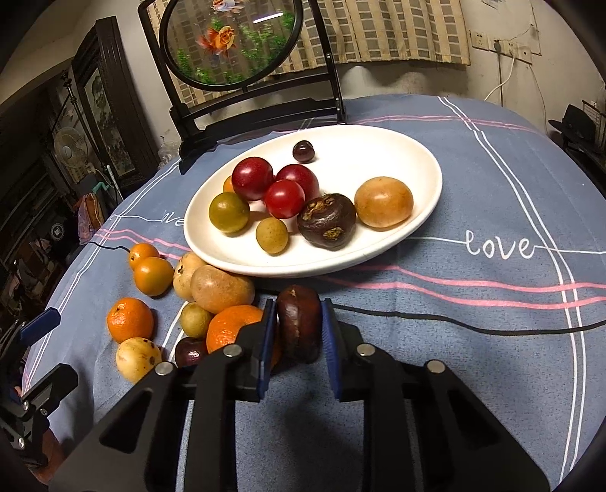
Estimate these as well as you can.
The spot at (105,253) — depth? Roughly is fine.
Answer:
About 28 cm.
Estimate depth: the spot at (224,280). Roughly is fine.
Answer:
About 14 cm.
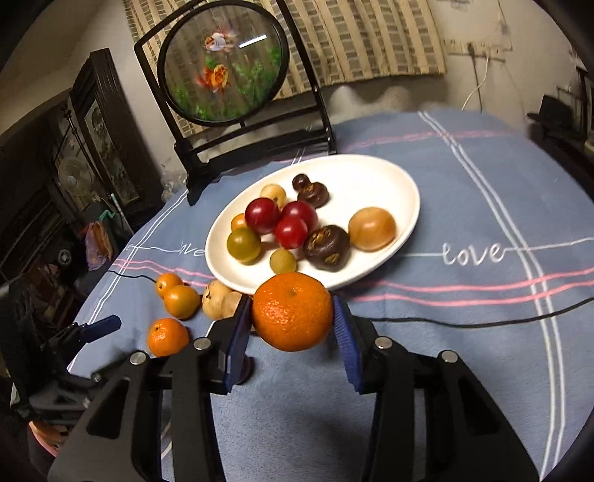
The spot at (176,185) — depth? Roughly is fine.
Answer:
About 137 cm.
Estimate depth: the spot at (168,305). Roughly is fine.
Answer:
About 22 cm.
